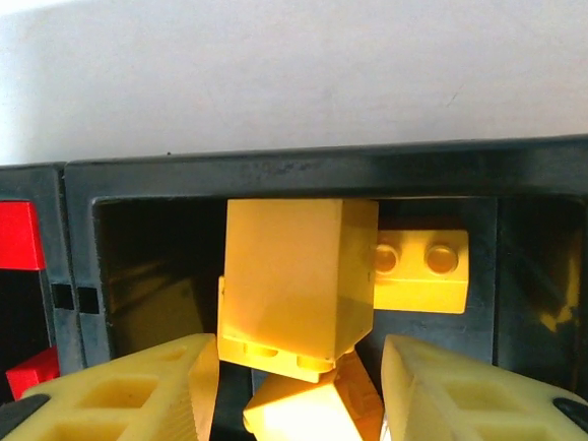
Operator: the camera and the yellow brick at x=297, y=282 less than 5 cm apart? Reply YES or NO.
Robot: NO.
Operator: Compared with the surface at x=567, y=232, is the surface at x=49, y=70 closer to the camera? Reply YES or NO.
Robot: NO.
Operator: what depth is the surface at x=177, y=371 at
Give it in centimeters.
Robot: Maybe 7.3 cm.
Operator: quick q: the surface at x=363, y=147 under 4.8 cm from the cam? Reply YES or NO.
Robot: NO.
